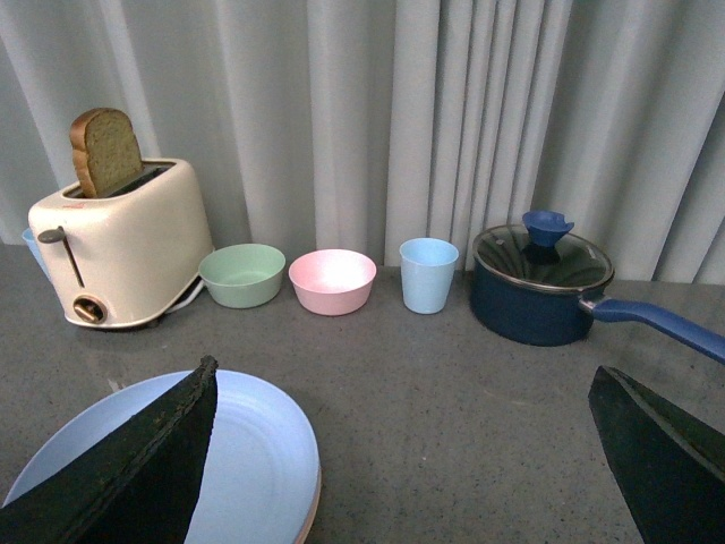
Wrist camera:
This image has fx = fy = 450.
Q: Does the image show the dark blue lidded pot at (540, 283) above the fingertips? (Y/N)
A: Y
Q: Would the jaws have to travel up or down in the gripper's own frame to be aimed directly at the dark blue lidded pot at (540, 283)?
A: down
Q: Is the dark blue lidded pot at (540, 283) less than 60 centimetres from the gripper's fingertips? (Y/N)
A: Y
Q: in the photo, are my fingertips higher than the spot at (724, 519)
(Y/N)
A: Y
